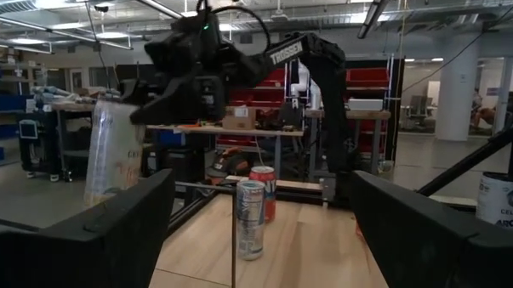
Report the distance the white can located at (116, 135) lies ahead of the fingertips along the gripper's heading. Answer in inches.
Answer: about 7.4 in
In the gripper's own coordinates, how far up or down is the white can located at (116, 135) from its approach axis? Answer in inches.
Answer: 1.8 in down
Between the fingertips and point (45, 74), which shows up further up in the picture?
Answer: point (45, 74)
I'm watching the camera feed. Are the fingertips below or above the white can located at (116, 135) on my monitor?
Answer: below
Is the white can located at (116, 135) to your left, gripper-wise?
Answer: yes
